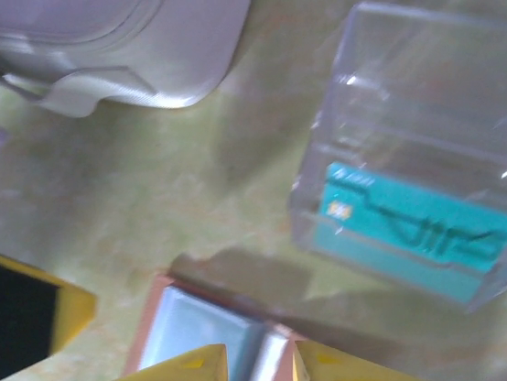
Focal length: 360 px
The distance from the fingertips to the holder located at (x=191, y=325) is 14 centimeters.
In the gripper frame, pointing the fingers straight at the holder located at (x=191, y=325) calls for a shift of 4 centimeters to the left and 8 centimeters down.
